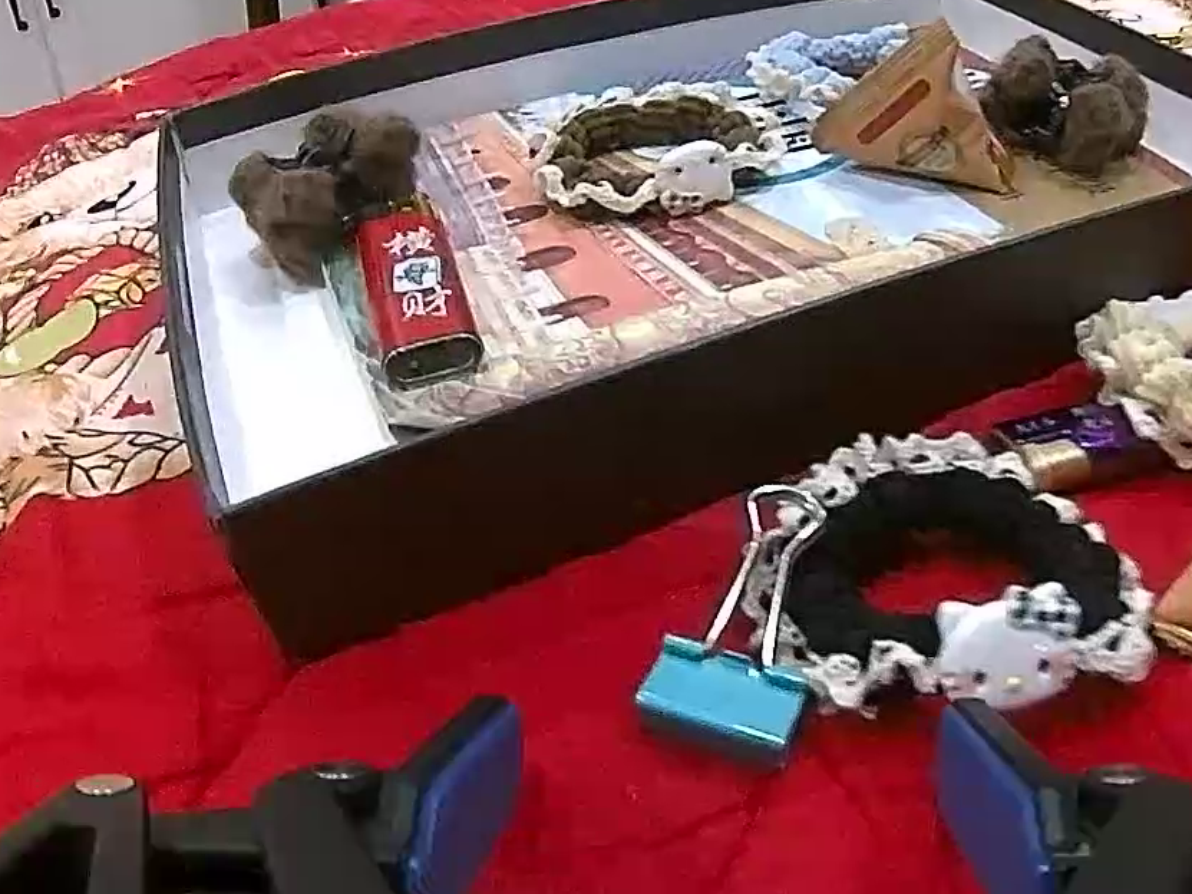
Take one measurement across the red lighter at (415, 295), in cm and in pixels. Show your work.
Real size ≈ 2.5 cm
Opposite edges: (365, 313), (460, 281)
Size in the image = √((460 − 365)² + (313 − 281)²) = 100 px
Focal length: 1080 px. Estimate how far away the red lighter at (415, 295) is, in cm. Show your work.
Depth = focal length × real size ÷ size in the image = 1080 × 2.5 ÷ 100 = 27.0 cm
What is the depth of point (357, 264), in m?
0.29
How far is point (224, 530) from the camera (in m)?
0.17
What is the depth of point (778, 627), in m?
0.19
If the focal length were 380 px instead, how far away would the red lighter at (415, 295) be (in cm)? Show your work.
Depth = focal length × real size ÷ size in the image = 380 × 2.5 ÷ 100 = 9.5 cm
